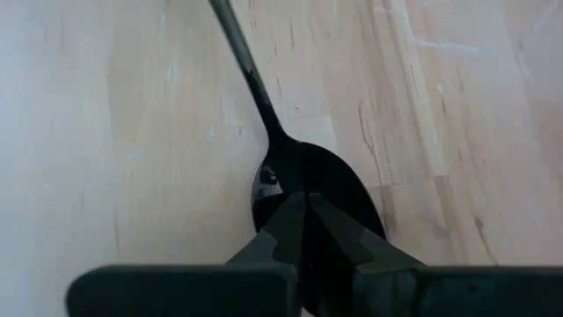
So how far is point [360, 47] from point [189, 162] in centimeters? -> About 8.4 centimetres
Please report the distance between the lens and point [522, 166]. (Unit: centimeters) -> About 11.8 centimetres
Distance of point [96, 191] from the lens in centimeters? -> About 10.4 centimetres
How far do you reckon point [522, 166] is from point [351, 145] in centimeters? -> About 7.3 centimetres
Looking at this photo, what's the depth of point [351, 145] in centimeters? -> About 11.4 centimetres
